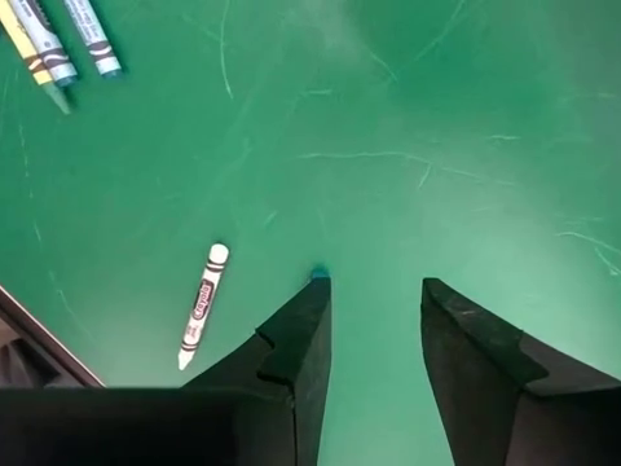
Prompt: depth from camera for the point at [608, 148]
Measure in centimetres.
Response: It's 15.1 centimetres away.

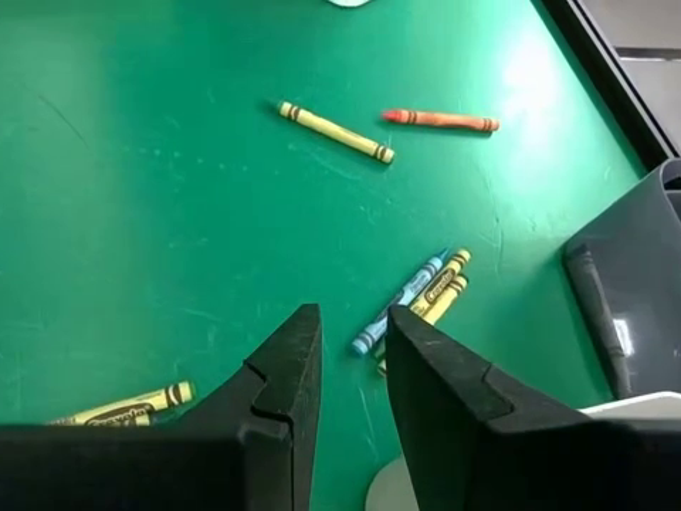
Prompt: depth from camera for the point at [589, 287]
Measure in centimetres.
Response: It's 29.4 centimetres away.

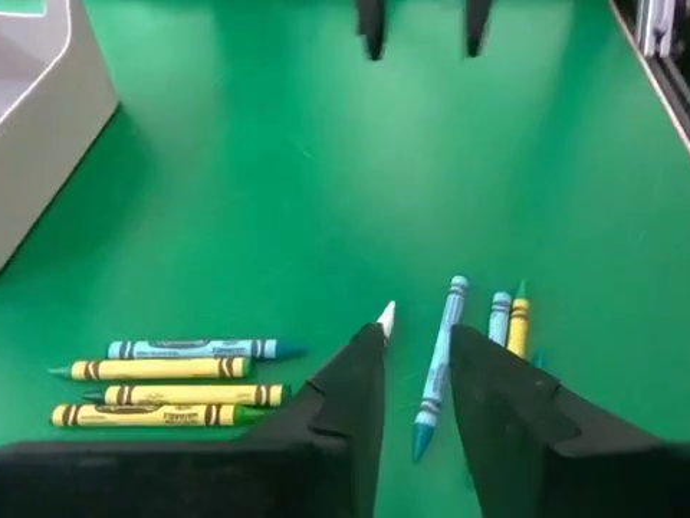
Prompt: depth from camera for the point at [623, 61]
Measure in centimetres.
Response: It's 34.5 centimetres away.

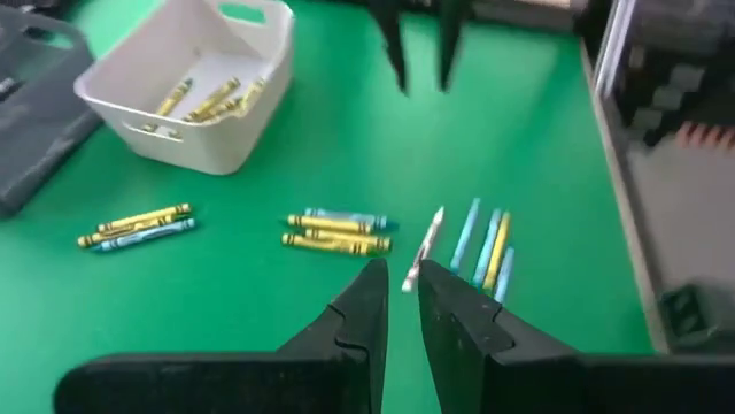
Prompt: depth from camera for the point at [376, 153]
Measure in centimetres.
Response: It's 40.5 centimetres away.

